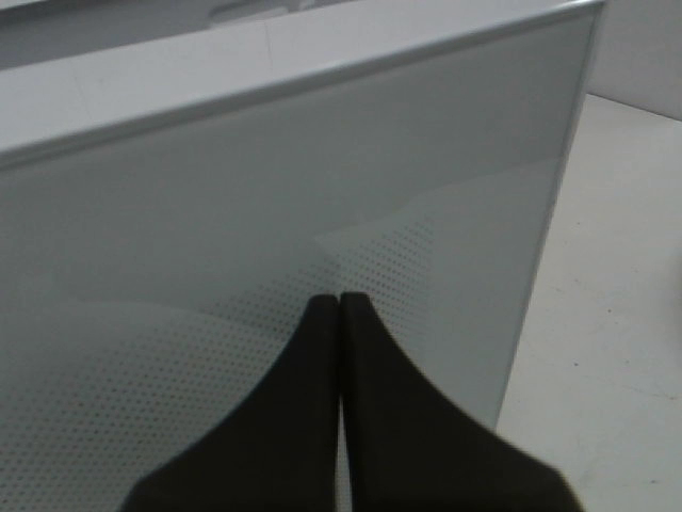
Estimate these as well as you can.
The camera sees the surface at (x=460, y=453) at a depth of six centimetres.
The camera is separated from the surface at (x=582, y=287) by thirty-nine centimetres.
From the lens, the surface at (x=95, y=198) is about nine centimetres away.
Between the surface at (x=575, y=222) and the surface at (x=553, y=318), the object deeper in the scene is the surface at (x=575, y=222).
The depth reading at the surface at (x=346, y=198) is twelve centimetres.
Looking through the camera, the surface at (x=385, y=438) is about seven centimetres away.
